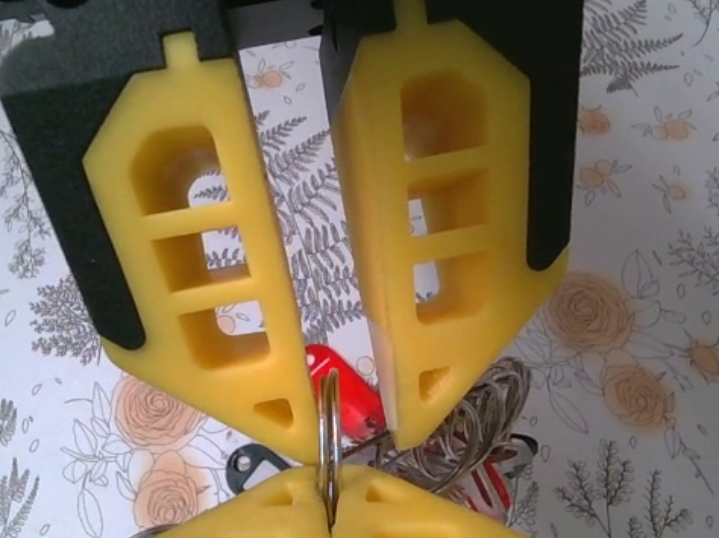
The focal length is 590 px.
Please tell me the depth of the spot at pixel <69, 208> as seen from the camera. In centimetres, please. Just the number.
7.0
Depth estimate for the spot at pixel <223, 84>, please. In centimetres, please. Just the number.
6.9
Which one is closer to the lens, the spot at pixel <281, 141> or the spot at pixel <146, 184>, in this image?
spot at pixel <146, 184>
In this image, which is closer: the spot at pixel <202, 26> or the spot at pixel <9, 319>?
spot at pixel <202, 26>
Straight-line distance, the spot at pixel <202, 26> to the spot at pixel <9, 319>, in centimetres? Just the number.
25.2
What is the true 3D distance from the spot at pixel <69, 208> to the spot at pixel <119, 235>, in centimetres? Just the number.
0.7
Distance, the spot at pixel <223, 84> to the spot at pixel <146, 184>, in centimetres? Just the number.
1.7
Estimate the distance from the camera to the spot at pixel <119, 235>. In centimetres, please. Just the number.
7.2
